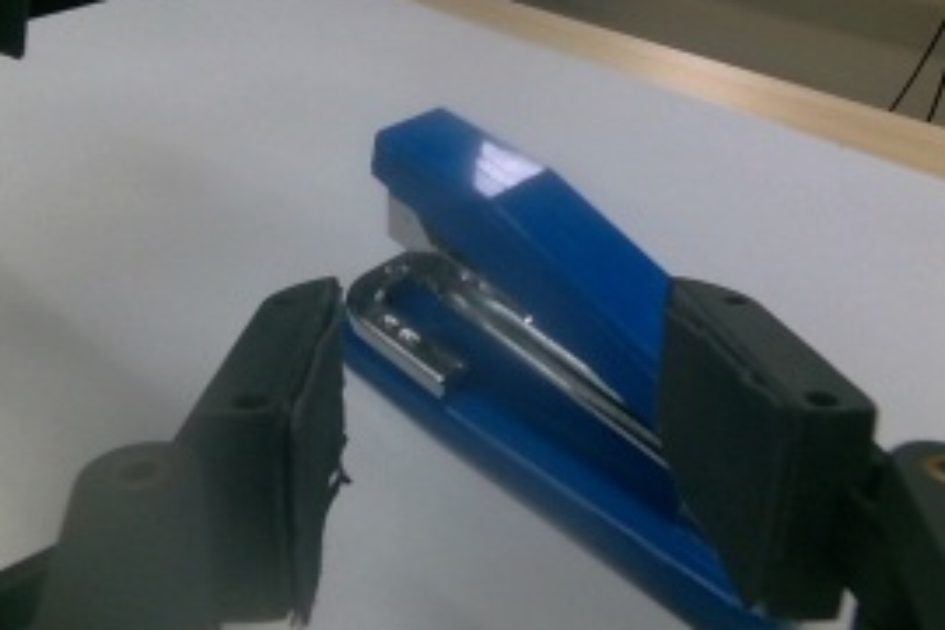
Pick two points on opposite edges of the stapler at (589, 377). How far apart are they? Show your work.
Actual size ≈ 6.0 cm
Edge pixels: (508, 485), (668, 273)
Apparent size = √((668 − 508)² + (485 − 273)²) = 266 px
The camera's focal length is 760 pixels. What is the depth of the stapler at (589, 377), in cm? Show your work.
Distance from the camera = focal length × actual size ÷ apparent size = 760 × 6.0 ÷ 266 = 17.1 cm
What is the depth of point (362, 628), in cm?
15.0
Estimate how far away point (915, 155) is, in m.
0.344
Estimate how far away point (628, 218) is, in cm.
26.5
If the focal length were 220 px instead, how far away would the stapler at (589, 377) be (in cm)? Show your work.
Distance from the camera = focal length × actual size ÷ apparent size = 220 × 6.0 ÷ 266 = 5.0 cm
